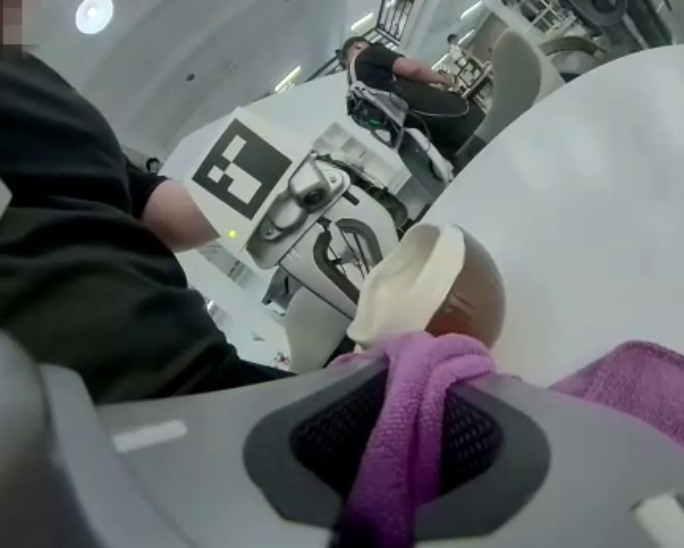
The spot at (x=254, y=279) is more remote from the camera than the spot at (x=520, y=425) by 3.428 m.
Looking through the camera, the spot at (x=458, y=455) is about 0.072 m away.
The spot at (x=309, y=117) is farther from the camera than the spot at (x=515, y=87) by 2.858 m.
